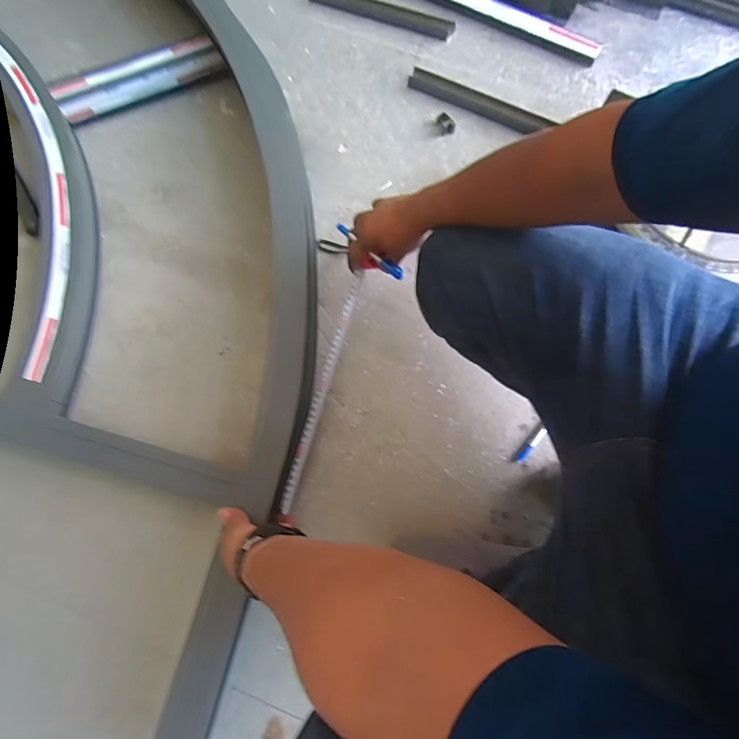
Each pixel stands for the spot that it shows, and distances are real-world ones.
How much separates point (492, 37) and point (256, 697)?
4.096ft

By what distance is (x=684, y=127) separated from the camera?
0.921 feet

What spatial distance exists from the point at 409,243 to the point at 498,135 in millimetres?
415

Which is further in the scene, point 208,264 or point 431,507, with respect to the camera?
point 208,264

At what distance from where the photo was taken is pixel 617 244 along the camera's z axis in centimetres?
43.2

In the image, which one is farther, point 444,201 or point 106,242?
point 106,242

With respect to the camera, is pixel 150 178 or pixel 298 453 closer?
pixel 298 453

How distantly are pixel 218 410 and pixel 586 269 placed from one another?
54.7cm

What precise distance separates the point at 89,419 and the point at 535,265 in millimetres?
664

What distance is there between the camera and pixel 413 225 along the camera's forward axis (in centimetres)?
56.1

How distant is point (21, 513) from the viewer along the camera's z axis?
666 millimetres

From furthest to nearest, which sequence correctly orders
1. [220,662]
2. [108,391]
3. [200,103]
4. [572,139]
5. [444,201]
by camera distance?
[200,103] → [108,391] → [220,662] → [444,201] → [572,139]

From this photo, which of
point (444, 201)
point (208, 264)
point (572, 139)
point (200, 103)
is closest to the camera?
point (572, 139)

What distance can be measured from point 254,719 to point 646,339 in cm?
65.0

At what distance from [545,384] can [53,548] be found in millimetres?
706

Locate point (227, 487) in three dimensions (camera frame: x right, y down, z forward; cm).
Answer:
(-19.2, 15.8, 60.2)

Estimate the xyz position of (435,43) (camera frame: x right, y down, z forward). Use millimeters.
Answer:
(138, -673, 922)

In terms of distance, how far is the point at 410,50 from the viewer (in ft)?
3.031

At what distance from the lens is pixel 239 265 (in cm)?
77.7

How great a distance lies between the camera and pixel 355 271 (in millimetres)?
699

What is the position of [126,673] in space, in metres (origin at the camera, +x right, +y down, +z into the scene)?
(-0.319, 0.400, 0.588)

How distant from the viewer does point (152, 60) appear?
32.90 inches

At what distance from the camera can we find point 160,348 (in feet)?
2.424
